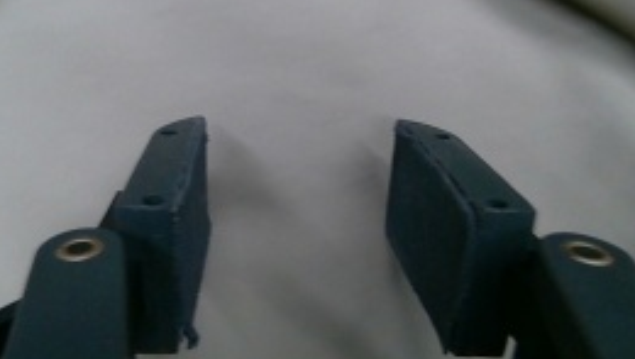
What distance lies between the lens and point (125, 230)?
7.2 centimetres

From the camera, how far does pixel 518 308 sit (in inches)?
3.04

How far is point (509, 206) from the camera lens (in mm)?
76

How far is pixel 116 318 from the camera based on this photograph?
0.06m

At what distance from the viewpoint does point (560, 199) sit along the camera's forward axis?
122 mm

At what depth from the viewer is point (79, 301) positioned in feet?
0.19

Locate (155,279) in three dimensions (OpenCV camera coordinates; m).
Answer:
(-0.023, 0.014, 0.073)

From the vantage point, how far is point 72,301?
2.31 inches

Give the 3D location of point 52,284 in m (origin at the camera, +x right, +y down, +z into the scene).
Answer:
(-0.032, 0.013, 0.061)

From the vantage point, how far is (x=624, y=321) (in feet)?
0.20

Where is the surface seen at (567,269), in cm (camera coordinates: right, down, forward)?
(3.1, 1.1, 7.0)

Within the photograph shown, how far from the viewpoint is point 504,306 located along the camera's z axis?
7.9 cm
